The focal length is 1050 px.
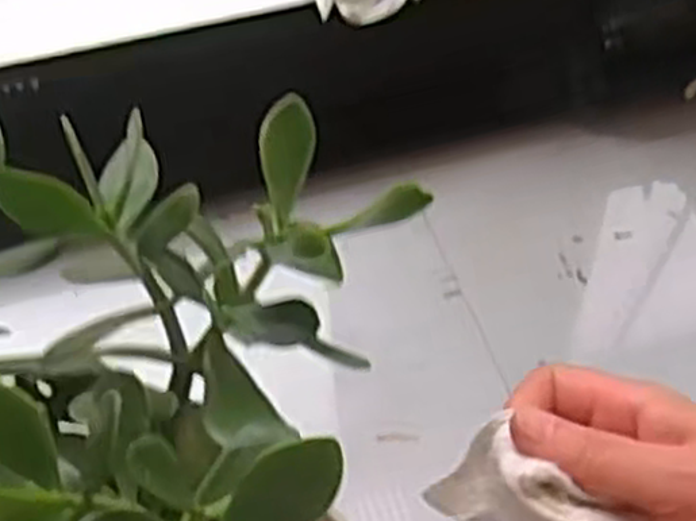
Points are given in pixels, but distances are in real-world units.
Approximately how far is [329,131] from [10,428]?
27.85 inches

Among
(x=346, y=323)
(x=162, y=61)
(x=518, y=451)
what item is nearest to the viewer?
(x=518, y=451)

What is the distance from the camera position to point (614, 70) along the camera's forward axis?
1016 mm

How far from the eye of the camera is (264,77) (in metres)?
1.00

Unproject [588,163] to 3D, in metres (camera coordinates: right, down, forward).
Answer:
(0.242, -0.097, 1.048)

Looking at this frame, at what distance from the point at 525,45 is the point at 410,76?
115 mm

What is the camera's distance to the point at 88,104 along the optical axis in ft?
3.15

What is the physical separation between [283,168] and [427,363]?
1.426ft

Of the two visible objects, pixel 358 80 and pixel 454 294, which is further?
pixel 358 80

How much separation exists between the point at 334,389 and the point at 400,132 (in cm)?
31.3

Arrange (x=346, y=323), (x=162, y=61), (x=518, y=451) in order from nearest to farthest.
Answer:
(x=518, y=451) < (x=346, y=323) < (x=162, y=61)

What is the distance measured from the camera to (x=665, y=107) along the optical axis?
102.0cm

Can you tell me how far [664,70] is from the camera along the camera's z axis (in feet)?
3.32

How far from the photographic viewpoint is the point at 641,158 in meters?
1.04

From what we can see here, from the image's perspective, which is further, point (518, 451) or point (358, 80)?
point (358, 80)

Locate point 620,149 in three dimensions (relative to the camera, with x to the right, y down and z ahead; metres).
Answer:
(0.273, -0.111, 1.043)

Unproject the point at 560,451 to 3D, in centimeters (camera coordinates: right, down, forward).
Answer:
(7.1, 6.4, 34.7)

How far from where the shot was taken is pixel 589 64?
3.333ft

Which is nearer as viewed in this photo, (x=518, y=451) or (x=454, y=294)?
(x=518, y=451)

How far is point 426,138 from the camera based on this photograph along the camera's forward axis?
1.04m

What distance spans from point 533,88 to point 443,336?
29.1 centimetres

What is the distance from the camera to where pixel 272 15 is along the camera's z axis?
3.235ft

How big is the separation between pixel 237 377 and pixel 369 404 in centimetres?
39.8
